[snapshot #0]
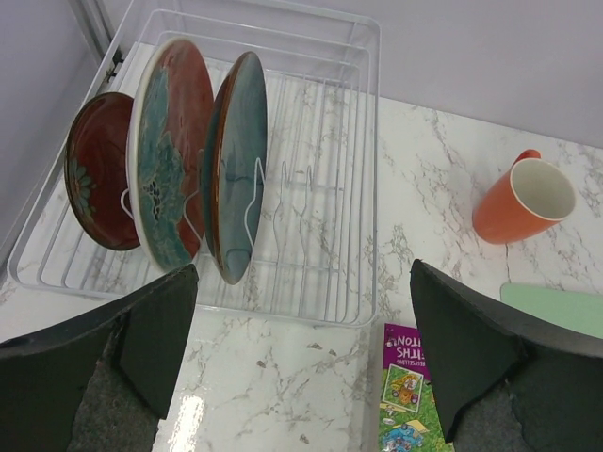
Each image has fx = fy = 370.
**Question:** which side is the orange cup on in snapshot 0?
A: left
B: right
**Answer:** B

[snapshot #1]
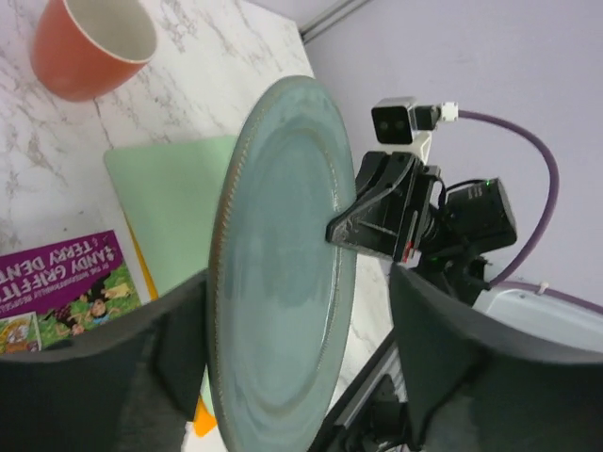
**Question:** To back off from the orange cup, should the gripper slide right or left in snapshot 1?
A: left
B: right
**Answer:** B

